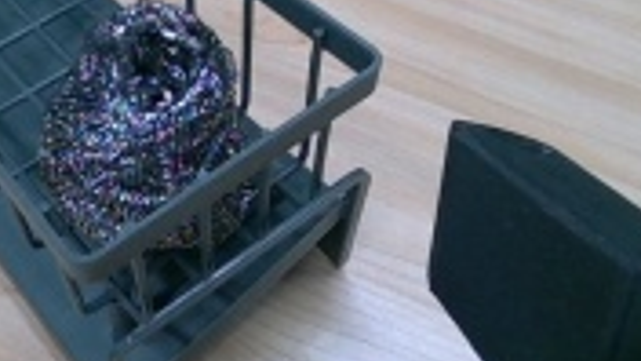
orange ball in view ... NO
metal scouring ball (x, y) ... (154,140)
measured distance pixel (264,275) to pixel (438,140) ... 10.8 cm
